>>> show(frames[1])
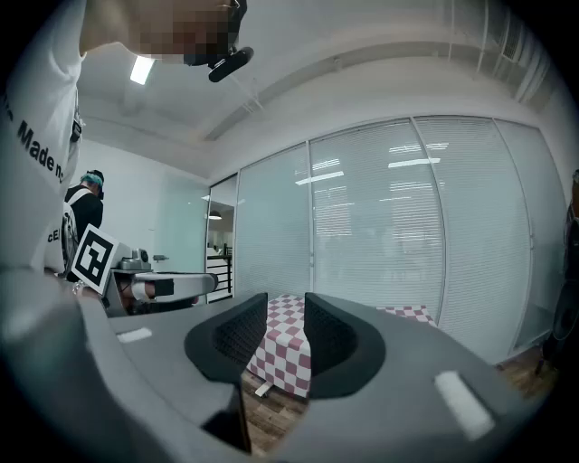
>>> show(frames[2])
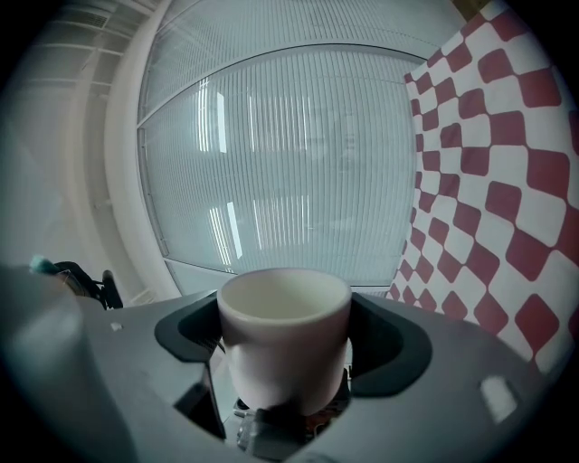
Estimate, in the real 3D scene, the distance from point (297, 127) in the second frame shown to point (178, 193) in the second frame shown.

0.73 meters

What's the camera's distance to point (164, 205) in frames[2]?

0.74 meters

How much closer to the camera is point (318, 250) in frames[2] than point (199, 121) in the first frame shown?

1.29 meters

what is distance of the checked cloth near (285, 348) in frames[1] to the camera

0.57 meters

